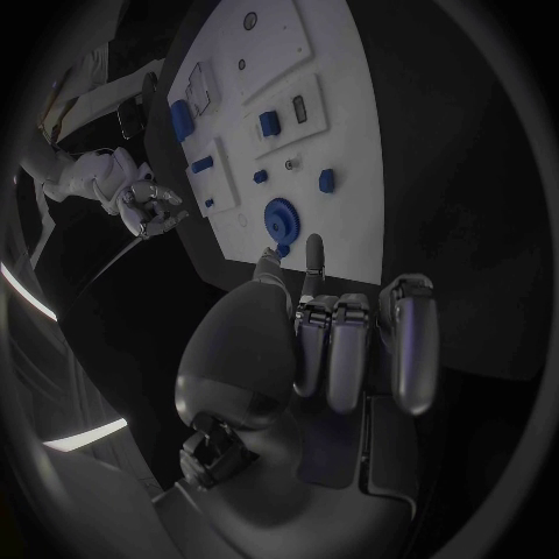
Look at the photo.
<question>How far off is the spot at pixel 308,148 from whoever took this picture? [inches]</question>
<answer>Approx. 6.4 inches</answer>
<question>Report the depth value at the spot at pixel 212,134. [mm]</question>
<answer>Approx. 230 millimetres</answer>
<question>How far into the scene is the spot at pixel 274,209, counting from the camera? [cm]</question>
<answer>Approx. 22.5 centimetres</answer>
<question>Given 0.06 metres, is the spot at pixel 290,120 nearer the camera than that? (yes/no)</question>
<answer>No</answer>
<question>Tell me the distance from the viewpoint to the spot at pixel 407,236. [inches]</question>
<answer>Approx. 5.9 inches</answer>
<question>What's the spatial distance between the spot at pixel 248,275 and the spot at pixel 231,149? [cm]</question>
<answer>Approx. 25.6 centimetres</answer>
